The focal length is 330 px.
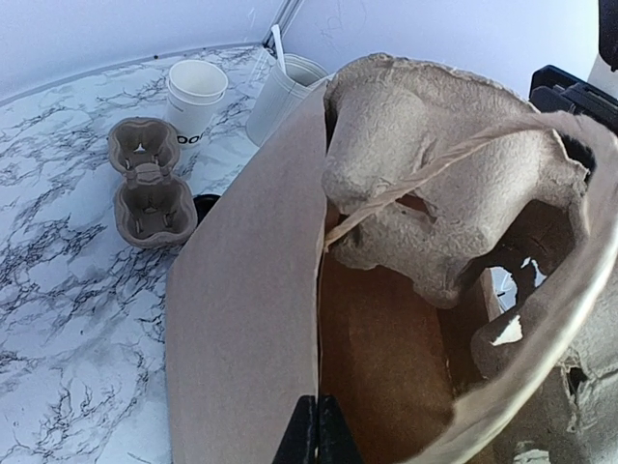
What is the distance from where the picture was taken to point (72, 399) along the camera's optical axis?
264 millimetres

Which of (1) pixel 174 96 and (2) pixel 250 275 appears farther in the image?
(1) pixel 174 96

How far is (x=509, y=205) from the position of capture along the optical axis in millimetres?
84

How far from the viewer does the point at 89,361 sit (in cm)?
29.5

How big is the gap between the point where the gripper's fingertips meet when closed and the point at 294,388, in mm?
19

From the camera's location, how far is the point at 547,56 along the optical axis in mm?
438

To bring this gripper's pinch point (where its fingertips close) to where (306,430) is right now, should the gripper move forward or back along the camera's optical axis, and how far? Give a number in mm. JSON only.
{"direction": "back", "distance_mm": 22}

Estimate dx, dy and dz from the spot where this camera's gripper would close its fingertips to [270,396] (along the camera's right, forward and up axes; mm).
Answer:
(-19, 31, -13)

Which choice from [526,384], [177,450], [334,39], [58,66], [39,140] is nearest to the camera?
[526,384]

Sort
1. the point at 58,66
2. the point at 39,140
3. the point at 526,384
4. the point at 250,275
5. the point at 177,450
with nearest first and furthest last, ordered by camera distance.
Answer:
the point at 526,384 < the point at 250,275 < the point at 177,450 < the point at 39,140 < the point at 58,66

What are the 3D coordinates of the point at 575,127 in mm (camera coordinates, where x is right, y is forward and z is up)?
(86, 80, 37)

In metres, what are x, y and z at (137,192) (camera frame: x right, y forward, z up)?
(-0.235, 0.386, 0.060)

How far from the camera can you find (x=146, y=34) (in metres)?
0.516

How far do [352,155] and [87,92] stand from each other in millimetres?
590

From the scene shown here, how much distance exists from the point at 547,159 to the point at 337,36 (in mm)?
776

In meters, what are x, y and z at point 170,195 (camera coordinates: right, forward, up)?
(-0.198, 0.414, 0.058)

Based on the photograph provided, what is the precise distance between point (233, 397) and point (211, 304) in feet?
0.233

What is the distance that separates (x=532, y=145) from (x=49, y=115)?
0.619m

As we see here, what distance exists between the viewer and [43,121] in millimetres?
381

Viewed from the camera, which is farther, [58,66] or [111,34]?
[111,34]

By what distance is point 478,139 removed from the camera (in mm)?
88

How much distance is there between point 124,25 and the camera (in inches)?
18.03

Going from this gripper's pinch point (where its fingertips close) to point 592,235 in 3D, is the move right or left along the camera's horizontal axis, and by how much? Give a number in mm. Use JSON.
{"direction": "right", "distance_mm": 81}

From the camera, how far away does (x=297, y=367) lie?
0.110 m

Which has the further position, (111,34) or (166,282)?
(111,34)

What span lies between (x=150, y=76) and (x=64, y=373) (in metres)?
0.537

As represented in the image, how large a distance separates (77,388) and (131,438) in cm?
8.3
